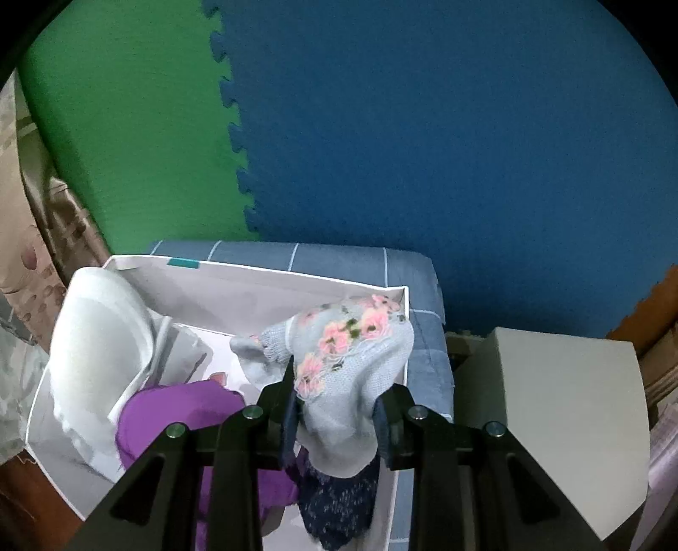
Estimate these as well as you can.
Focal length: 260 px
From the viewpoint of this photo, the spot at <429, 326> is 294 millimetres away.
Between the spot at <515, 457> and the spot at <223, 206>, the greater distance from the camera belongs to the spot at <223, 206>.
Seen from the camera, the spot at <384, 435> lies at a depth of 77 millimetres.
